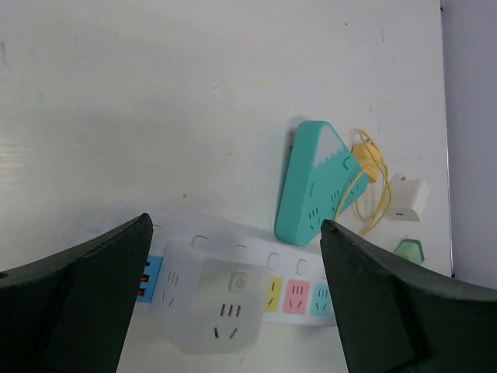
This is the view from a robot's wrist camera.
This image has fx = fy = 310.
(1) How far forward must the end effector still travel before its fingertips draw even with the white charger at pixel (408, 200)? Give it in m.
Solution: The gripper's remaining advance to be level with the white charger at pixel (408, 200) is 0.188 meters.
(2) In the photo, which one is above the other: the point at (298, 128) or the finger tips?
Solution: In the photo, the point at (298, 128) is above the finger tips.
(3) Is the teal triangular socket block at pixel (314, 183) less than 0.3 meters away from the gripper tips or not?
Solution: yes
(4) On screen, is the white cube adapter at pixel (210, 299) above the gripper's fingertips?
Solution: No.
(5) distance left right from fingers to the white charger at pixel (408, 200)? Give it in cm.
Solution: Compared with the fingertips, the white charger at pixel (408, 200) sits off to the side by 23.7 centimeters right.
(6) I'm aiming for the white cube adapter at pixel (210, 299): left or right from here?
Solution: Aligning the TCP with the white cube adapter at pixel (210, 299) requires a shift to the left.
